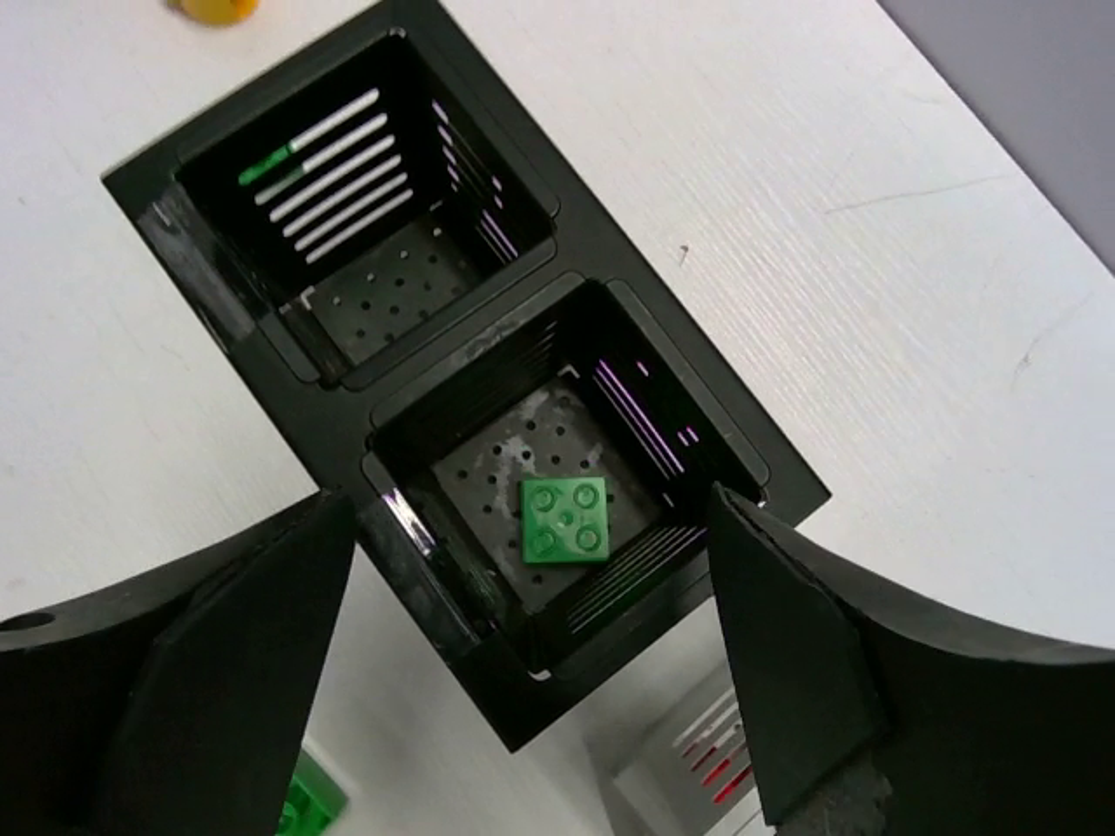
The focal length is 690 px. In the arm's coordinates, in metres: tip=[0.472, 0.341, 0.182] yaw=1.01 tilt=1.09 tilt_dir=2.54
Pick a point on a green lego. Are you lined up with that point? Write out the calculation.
Green lego: pixel (316, 800)
Where the gripper would land if lowered straight down: (520, 533)
Error right in the picture ≈ -0.077 m
Error up in the picture ≈ -0.103 m
Picture right, in the arm's axes = (cos(yaw), sin(yaw)) = (cos(1.01), sin(1.01)) = (0.532, 0.847)
Picture up, in the arm's axes = (-sin(yaw), cos(yaw)) = (-0.847, 0.532)
Move = error right × picture right + error up × picture up = -0.077 × (0.532, 0.847) + (-0.103) × (-0.847, 0.532) = (0.046, -0.120) m
Target = tip + move = (0.472, 0.341) + (0.046, -0.120) = (0.518, 0.221) m
Length of the move = √(0.046² + (-0.120)²) = 0.129 m
Lined up (within 0.02 m)? 0.129 ≥ 0.02, so no
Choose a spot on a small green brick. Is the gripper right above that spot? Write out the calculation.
Small green brick: pixel (563, 509)
Where the gripper would land if lowered straight down: (520, 533)
Error right in the picture ≈ 0.017 m
Error up in the picture ≈ 0.010 m
Picture right, in the arm's axes = (cos(yaw), sin(yaw)) = (cos(1.01), sin(1.01)) = (0.532, 0.847)
Picture up, in the arm's axes = (-sin(yaw), cos(yaw)) = (-0.847, 0.532)
Move = error right × picture right + error up × picture up = 0.017 × (0.532, 0.847) + 0.010 × (-0.847, 0.532) = (0.001, 0.020) m
Target = tip + move = (0.472, 0.341) + (0.001, 0.020) = (0.473, 0.361) m
Length of the move = √(0.001² + 0.020²) = 0.02002 m
Lined up (within 0.02 m)? 0.02002 ≥ 0.02, so no
